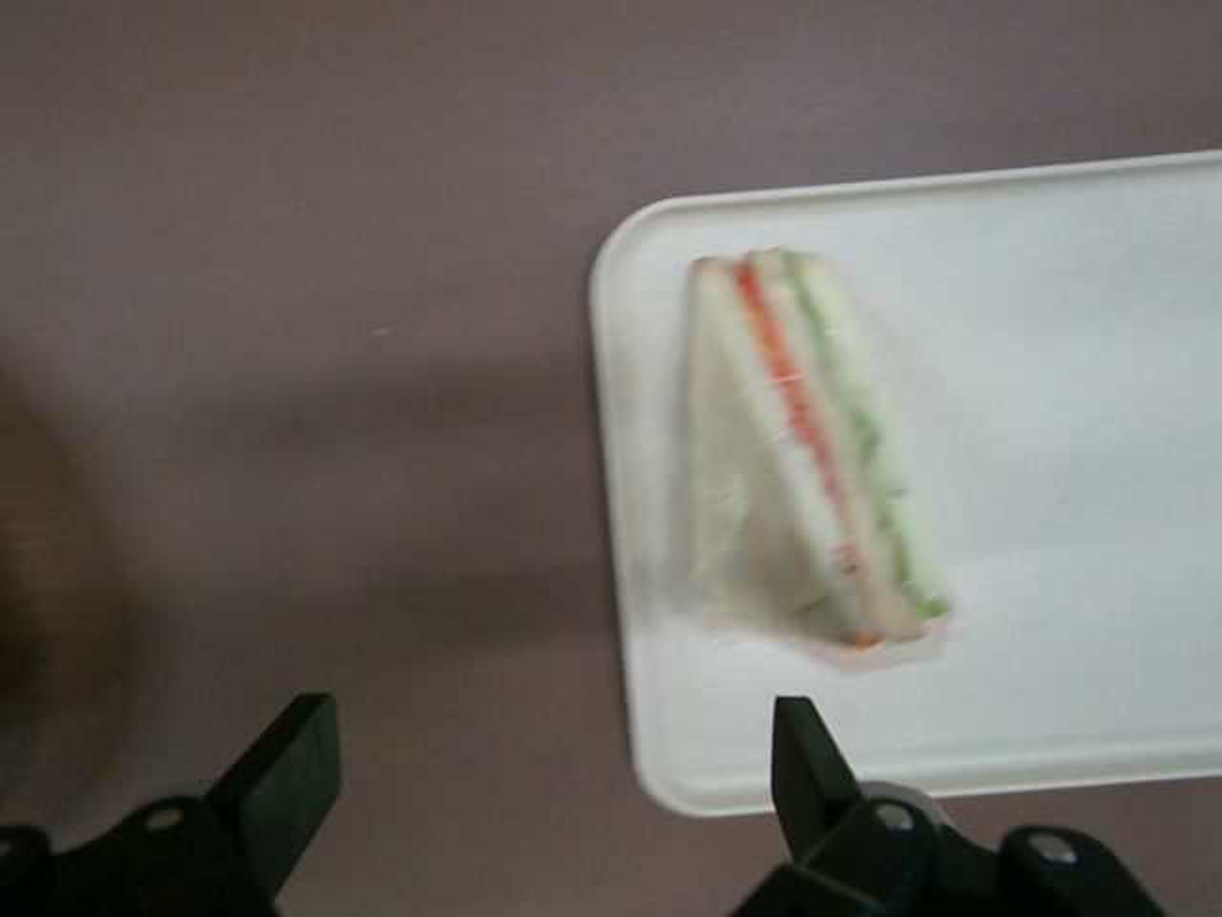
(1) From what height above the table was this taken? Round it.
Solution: 30 centimeters
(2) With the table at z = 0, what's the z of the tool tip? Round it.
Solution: 15 centimeters
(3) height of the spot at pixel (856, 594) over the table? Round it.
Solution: 3 centimeters
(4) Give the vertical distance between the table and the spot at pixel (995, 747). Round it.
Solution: 0 centimeters
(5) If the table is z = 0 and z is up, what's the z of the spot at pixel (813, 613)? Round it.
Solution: 2 centimeters
